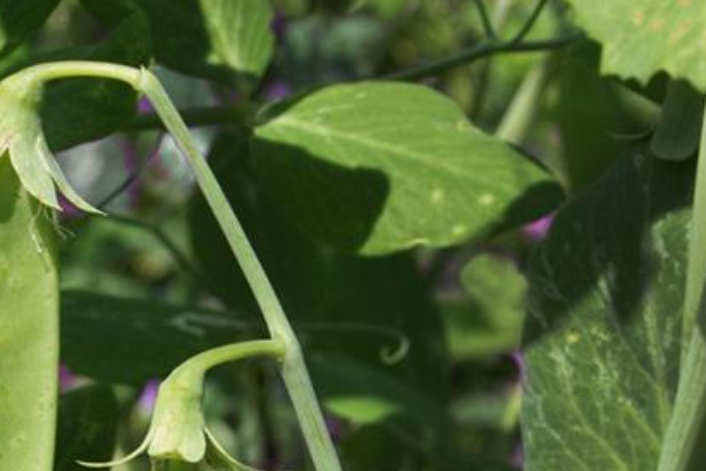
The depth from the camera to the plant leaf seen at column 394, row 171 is 46 cm.
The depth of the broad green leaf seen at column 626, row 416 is 42 cm.
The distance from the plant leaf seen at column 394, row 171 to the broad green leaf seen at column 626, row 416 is 6 cm.
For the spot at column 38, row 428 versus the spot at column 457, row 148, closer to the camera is the spot at column 38, row 428.
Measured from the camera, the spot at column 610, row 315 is 42 cm away.
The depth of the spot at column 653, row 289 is 42 cm.
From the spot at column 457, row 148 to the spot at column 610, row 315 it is 5 cm.
